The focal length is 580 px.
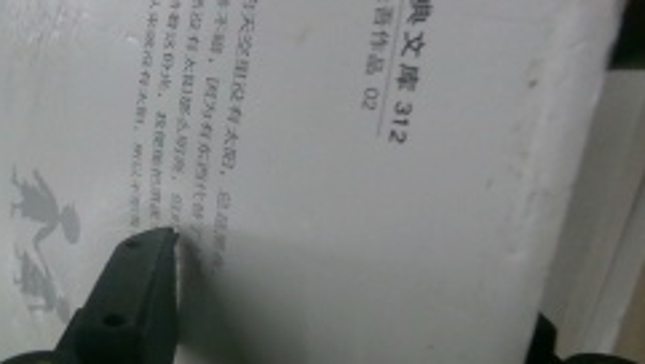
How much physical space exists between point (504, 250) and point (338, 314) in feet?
0.076

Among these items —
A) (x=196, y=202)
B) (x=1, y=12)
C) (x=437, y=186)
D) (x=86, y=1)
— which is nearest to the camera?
(x=437, y=186)

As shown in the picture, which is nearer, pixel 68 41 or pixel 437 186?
pixel 437 186

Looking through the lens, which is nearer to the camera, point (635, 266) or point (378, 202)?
point (378, 202)

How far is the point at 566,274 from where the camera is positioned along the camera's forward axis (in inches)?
5.68

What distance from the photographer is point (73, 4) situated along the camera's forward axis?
128 millimetres

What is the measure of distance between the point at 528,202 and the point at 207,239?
4.9cm

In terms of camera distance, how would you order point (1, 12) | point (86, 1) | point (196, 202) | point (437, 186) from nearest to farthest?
point (437, 186), point (196, 202), point (86, 1), point (1, 12)

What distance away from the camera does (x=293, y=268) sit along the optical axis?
8.3 cm

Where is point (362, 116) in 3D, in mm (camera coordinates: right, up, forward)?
(5, 8, 78)

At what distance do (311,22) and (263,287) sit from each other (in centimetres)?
3.8

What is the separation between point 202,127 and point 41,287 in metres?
0.082

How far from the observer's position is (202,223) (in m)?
0.094

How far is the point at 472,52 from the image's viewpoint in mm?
71

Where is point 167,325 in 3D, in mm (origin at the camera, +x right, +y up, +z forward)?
(-24, -22, 84)

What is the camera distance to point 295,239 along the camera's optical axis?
0.271 ft

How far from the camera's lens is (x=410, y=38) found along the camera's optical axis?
0.076 m

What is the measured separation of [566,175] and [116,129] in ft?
0.270

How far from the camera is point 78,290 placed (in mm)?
126

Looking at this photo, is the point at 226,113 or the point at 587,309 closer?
the point at 226,113

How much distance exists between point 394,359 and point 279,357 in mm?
18

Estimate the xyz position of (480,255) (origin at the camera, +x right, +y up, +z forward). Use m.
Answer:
(0.018, -0.009, 0.069)

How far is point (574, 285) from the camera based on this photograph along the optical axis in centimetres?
14.3
